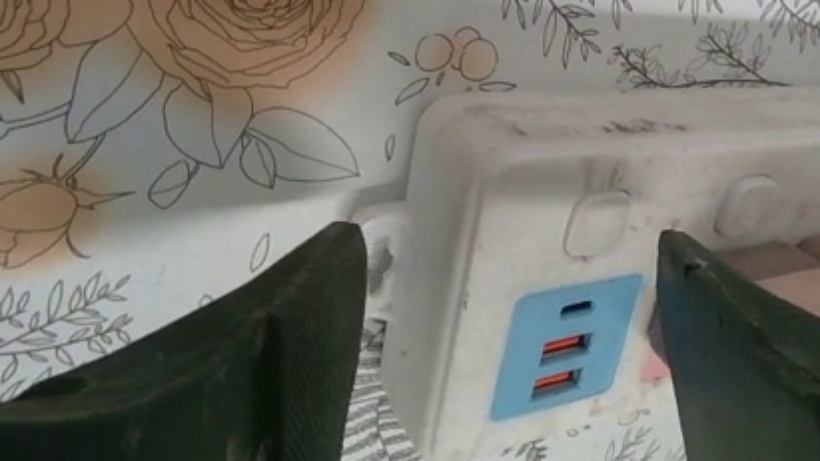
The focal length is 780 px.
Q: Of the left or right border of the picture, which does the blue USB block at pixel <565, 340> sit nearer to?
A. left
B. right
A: B
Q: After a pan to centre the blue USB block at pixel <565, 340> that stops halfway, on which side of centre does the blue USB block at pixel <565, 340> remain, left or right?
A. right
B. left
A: A
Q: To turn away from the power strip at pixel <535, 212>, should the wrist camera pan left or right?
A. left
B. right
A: A
